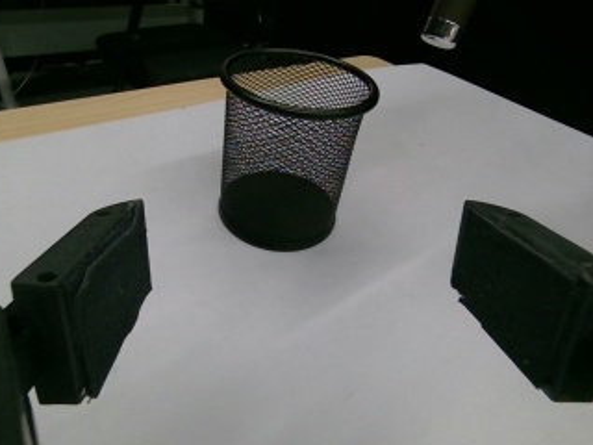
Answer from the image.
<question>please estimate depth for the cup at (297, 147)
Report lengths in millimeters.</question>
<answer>The cup at (297, 147) sits about 212 millimeters away.</answer>
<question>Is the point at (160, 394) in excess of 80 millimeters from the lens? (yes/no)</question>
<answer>Yes</answer>
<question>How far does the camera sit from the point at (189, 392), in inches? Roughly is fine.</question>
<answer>Approximately 7 inches.</answer>
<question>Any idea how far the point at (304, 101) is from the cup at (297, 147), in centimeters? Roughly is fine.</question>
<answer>Just about 7 centimeters.</answer>
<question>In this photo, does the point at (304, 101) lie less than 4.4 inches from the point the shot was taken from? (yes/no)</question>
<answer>No</answer>
